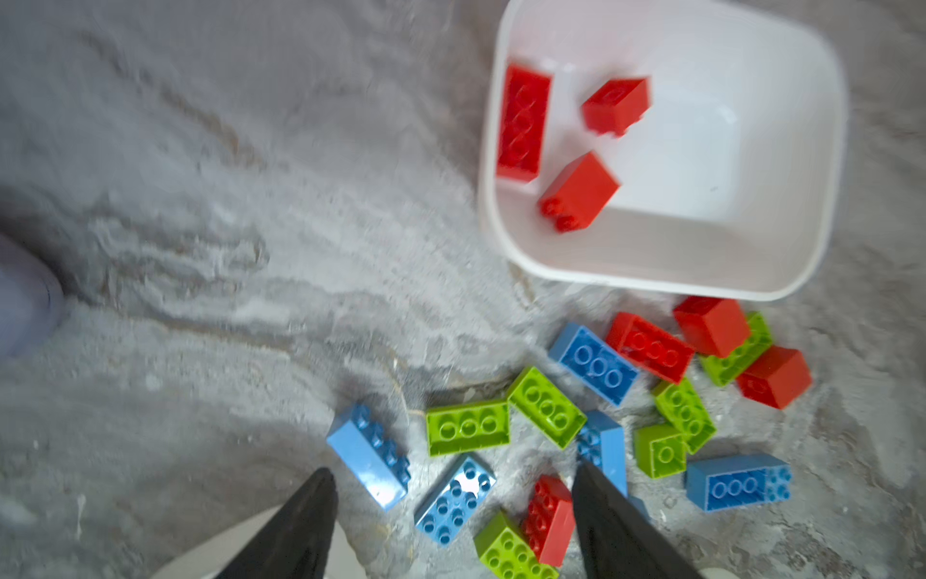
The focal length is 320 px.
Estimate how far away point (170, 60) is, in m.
0.204
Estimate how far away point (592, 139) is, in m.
0.251
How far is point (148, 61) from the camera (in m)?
0.202
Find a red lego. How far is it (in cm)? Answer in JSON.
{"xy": [638, 340], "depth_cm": 25.6}
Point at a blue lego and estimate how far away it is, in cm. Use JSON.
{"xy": [580, 351], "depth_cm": 25.2}
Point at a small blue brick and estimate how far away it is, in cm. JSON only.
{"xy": [368, 453], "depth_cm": 21.3}
